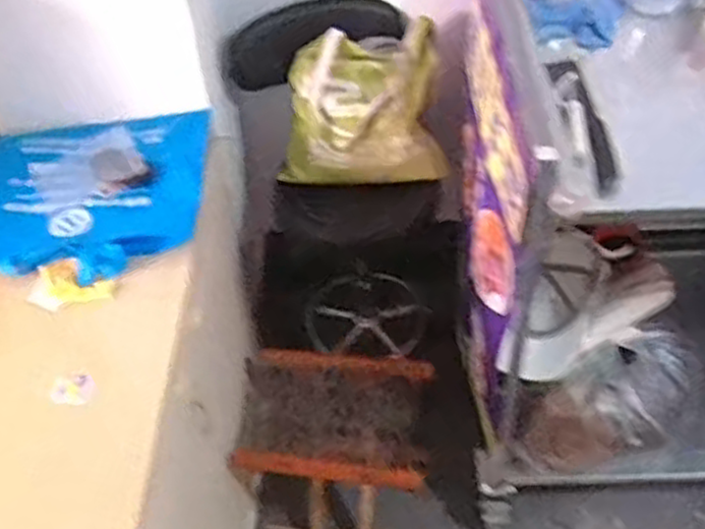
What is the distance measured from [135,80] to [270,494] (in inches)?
33.93

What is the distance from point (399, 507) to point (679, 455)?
22.56 inches

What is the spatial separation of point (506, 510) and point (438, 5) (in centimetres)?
104.2

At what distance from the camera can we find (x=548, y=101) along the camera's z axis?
1.054 m

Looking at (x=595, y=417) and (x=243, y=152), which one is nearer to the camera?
(x=595, y=417)

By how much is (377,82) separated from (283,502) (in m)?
0.858

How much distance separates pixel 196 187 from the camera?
1238 millimetres

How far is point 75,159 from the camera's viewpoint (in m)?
1.285

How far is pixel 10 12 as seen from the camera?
1236 millimetres

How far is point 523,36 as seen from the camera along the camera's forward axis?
117.4 centimetres

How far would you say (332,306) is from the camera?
1.783m

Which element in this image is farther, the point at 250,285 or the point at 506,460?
the point at 250,285

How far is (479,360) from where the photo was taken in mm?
1418

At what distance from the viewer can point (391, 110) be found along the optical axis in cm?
140.5

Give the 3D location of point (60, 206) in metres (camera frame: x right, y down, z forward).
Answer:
(-0.459, -0.092, 1.213)

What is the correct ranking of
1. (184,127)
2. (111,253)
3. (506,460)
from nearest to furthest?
(111,253) < (184,127) < (506,460)

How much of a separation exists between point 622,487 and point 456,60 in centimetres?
91.4

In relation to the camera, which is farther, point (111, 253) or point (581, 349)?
point (581, 349)

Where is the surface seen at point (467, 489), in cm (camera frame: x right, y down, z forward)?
(23.4, 45.8, 156.5)

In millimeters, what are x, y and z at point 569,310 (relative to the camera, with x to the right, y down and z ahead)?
(391, 84, 1394)

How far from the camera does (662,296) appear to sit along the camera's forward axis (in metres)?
1.315

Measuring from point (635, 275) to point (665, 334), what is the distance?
0.192 metres

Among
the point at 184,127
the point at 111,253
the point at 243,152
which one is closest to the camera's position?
the point at 111,253
